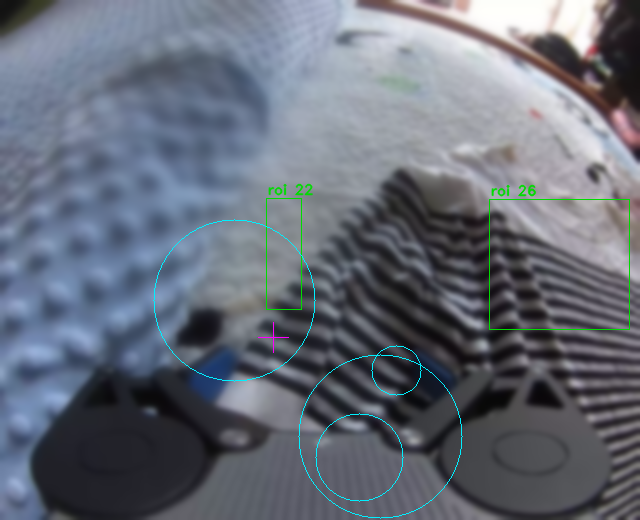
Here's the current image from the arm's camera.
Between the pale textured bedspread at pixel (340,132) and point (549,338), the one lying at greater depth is the pale textured bedspread at pixel (340,132).
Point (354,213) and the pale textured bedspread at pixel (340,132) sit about 106 mm from each other.
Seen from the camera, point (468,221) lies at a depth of 201 mm.
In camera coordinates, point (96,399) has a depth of 70 mm.
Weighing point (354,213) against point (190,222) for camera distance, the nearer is point (190,222).
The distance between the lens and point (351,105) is 277 mm.
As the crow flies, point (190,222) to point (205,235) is 13 mm.
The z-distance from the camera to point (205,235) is 149 mm.
